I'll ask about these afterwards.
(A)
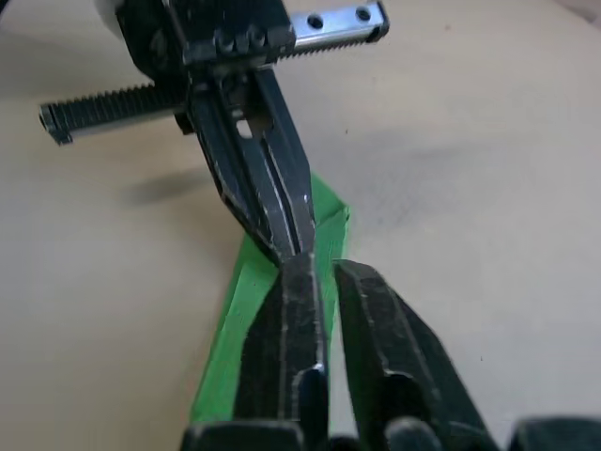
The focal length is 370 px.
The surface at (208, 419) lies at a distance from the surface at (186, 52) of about 10.3cm.
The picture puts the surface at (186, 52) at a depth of 10.0cm.
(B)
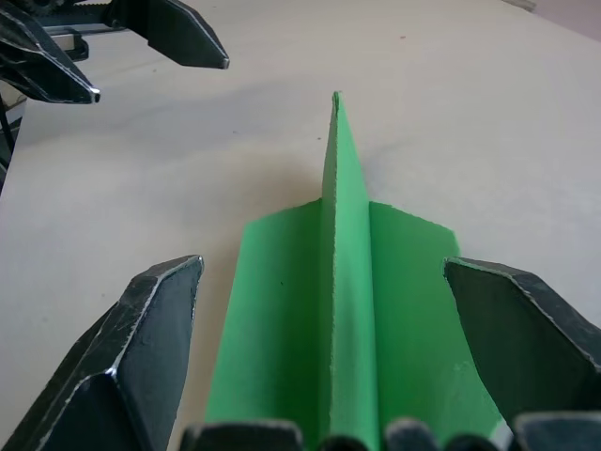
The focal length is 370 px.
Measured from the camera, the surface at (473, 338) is 8.7cm away.
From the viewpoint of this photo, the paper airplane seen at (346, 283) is 11.8cm away.
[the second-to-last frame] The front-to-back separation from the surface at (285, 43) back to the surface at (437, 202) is 5.1cm.
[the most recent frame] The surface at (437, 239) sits 14.6cm from the camera.
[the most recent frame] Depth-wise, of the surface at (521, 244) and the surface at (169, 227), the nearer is the surface at (521, 244).
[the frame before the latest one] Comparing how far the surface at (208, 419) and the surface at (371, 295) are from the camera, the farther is the surface at (208, 419).
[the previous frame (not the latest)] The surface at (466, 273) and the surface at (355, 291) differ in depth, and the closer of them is the surface at (355, 291).
